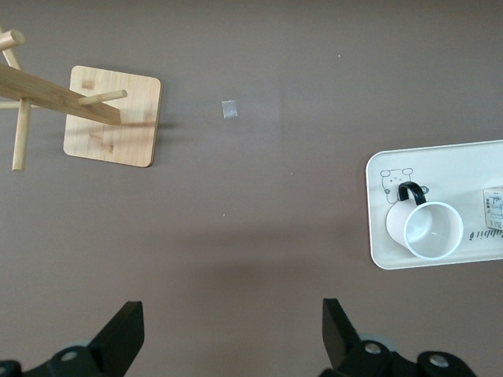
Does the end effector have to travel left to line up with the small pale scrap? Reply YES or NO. YES
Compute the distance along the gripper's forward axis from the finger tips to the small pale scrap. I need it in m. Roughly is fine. About 0.40 metres
